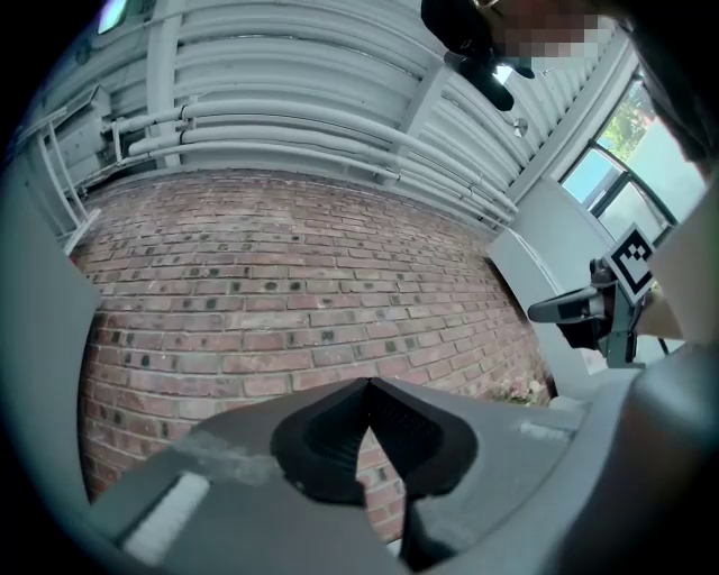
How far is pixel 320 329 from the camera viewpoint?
0.485 metres

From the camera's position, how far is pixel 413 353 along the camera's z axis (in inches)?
21.40

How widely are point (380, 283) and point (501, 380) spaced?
726 mm

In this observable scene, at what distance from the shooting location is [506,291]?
107.4cm

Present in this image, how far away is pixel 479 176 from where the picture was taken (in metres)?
1.216

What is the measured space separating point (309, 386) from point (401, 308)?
0.415m

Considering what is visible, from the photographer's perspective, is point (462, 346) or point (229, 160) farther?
point (229, 160)

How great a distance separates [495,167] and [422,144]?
1394 millimetres

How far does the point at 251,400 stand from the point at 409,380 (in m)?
0.445

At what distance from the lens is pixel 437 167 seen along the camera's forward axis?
1182mm

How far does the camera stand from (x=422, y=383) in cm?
49.0

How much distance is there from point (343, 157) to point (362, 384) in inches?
50.81

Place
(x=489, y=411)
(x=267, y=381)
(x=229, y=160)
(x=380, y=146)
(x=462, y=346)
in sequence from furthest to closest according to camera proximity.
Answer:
(x=380, y=146) > (x=229, y=160) > (x=462, y=346) > (x=267, y=381) > (x=489, y=411)

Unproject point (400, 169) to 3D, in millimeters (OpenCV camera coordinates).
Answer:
(280, -931, 1110)

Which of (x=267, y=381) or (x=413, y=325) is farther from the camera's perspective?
(x=413, y=325)

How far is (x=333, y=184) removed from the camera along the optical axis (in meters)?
1.036

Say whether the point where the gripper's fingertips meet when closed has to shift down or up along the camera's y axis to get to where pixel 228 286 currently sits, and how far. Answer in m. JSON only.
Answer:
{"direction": "up", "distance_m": 0.066}

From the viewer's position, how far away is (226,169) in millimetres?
799

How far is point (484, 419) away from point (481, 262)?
4.719 ft

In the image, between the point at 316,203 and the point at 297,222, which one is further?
the point at 316,203

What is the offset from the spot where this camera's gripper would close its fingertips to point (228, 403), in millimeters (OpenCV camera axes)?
(-330, 216, 185)

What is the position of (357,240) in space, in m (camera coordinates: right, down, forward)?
(-0.027, -0.233, 0.766)

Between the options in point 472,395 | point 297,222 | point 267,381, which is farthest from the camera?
point 297,222

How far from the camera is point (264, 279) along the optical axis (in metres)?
0.507

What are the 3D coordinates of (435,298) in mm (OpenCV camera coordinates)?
(324, 33, 732)

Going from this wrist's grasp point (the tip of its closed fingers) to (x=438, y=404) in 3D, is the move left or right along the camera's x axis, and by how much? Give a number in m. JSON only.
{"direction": "right", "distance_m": 0.027}

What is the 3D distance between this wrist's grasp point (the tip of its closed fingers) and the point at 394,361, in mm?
440
